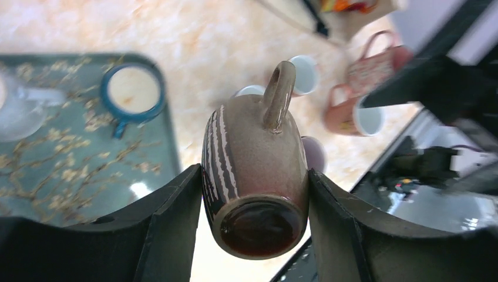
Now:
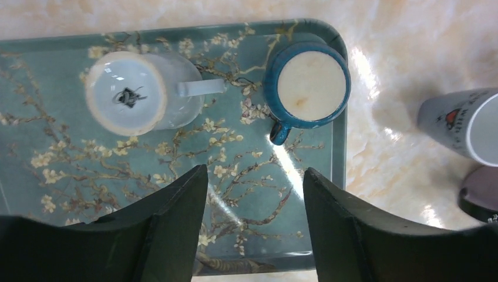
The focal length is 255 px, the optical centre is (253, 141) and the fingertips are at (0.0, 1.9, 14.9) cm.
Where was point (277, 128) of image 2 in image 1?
[116, 127]
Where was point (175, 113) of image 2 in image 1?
[16, 115]
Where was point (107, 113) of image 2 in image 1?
out of view
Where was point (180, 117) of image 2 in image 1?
[19, 123]
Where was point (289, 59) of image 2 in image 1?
[114, 72]
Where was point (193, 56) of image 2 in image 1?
[34, 78]
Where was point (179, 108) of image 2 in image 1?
[19, 110]
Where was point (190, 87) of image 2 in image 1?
[30, 92]
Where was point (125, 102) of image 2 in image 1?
out of view
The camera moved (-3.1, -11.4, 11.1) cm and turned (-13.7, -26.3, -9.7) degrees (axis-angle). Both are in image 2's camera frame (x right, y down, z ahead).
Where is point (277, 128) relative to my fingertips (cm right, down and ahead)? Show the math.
In image 1: (116, 127)
Lens distortion: small
Corrected for the turn = (116, 127) rotated by (13.7, 26.3, 9.7) degrees = (250, 57)
Parallax in y = 57 - 128 = -71 px
Pixels from centre = 57 - 141 = -84 px
Depth = (focal length * move down - pixels from centre * move ahead) / parallax = (255 * (-11.4) - (-84) * 11.1) / (-71) = (-2907 - (-932.4)) / (-71) = -1974.6 / (-71) = 27.8 cm
Right of the camera = (x - centre x) * depth / focal length = (277 - 253) * 27.8 / 255 = 2.6 cm
Down from the camera = (y - centre y) * depth / focal length = (128 - 141) * 27.8 / 255 = -1.4 cm
Offset = (right, down, depth) - fingertips = (2.6, -1.4, 27.8) - (0.0, 1.9, 14.9) = (2.6, -3.3, 12.9) cm
Would the fingertips close on that exact spot? no
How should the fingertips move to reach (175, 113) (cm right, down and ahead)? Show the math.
In image 1: (16, 115)
Lens distortion: small
Corrected for the turn = (16, 115) rotated by (13.7, 26.3, 9.7) degrees = (180, 40)
Parallax in y = 40 - 113 = -73 px
Pixels from centre = 40 - 141 = -101 px
Depth = (focal length * move down - pixels from centre * move ahead) / parallax = (255 * (-11.4) - (-101) * 11.1) / (-73) = (-2907 - (-1121.1)) / (-73) = -1785.9 / (-73) = 24.5 cm
Right of the camera = (x - centre x) * depth / focal length = (175 - 253) * 24.5 / 255 = -7.5 cm
Down from the camera = (y - centre y) * depth / focal length = (113 - 141) * 24.5 / 255 = -2.7 cm
Offset = (right, down, depth) - fingertips = (-7.5, -2.7, 24.5) - (0.0, 1.9, 14.9) = (-7.5, -4.6, 9.6) cm
Would the fingertips close on that exact spot? no
